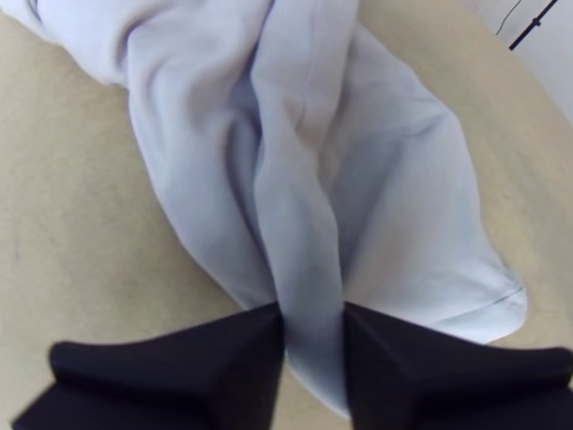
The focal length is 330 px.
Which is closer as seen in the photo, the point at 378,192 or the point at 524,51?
the point at 378,192

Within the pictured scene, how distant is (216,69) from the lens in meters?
0.140

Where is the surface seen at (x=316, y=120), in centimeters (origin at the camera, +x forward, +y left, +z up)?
(15.1, -1.4, 4.5)

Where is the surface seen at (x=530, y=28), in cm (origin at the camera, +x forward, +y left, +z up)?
(88.8, -98.7, 79.3)

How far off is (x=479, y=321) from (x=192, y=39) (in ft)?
0.694

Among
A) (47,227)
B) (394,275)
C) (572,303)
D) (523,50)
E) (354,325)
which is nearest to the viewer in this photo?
(354,325)

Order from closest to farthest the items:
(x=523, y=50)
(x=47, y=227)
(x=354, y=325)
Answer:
(x=354, y=325), (x=47, y=227), (x=523, y=50)

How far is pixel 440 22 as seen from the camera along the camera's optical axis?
284mm

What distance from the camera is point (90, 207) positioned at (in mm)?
118

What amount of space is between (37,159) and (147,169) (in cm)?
5.9

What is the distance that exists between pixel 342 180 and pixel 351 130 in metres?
0.032

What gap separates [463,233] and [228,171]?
0.123m

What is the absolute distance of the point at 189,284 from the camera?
0.386ft

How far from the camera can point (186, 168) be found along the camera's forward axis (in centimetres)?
12.4

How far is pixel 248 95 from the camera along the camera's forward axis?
0.146 metres

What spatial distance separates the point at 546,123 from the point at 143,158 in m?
0.391

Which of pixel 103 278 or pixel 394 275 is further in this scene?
pixel 394 275

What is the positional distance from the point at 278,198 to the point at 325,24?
0.123 m

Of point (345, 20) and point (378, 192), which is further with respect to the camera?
point (345, 20)

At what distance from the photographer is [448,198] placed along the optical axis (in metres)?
0.158

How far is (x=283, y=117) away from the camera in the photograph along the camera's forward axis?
0.136 meters

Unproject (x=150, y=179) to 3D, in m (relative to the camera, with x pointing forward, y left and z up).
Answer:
(0.131, 0.059, 0.015)

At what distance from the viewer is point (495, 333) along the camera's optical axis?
13.9cm
